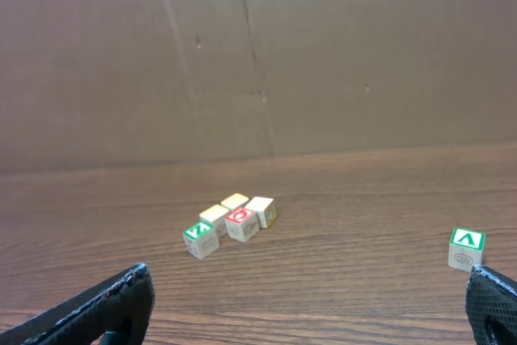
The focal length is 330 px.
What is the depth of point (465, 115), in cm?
56.7
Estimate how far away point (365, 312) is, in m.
0.298
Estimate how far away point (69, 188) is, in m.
0.643
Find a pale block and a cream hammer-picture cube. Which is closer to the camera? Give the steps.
Pale block: pixel (465, 244), depth ≈ 31.2 cm
Cream hammer-picture cube: pixel (200, 235), depth ≈ 39.2 cm
Depths: 31.2 < 39.2
Answer: pale block
